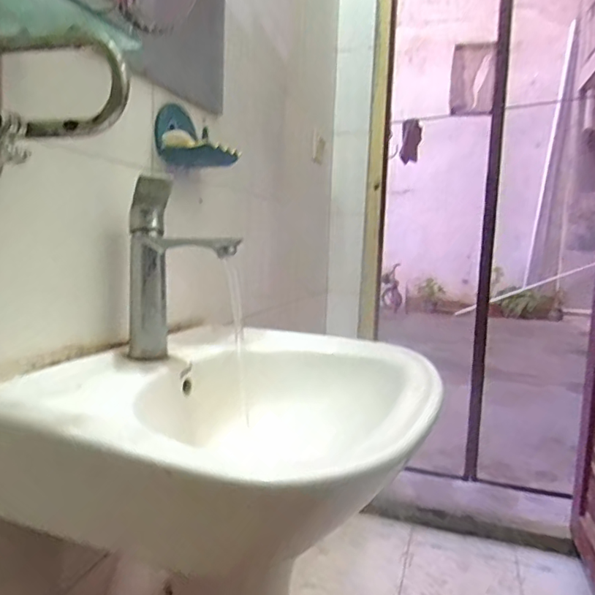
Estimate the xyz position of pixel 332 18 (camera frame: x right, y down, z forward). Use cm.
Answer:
(10.1, -79.1, 146.4)

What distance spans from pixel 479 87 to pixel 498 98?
0.07 metres

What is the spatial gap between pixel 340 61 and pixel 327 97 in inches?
4.30

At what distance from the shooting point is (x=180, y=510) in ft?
1.10

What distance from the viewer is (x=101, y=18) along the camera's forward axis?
1.307 feet

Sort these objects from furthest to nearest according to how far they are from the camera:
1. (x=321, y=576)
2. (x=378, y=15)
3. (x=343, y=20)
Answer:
(x=343, y=20), (x=378, y=15), (x=321, y=576)

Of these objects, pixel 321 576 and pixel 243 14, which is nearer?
pixel 321 576

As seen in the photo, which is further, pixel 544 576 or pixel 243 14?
pixel 243 14

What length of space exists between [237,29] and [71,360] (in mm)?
1547

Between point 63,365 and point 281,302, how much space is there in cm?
115.3

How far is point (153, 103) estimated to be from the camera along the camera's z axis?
27.00 inches

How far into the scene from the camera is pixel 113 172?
631 mm

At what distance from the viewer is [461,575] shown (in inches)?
53.87

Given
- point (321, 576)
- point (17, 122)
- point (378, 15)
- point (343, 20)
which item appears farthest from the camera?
point (343, 20)

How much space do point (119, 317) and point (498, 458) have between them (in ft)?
6.29

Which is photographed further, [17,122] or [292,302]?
[292,302]

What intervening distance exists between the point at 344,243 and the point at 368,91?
1.481 feet

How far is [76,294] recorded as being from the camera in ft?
1.93

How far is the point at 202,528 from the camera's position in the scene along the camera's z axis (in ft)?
1.09

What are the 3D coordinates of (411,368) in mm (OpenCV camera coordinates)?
(147, 91, 663)

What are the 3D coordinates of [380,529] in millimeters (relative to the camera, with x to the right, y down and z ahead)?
(251, 702, 1561)

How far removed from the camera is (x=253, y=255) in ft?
5.52

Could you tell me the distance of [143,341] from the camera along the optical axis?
615mm
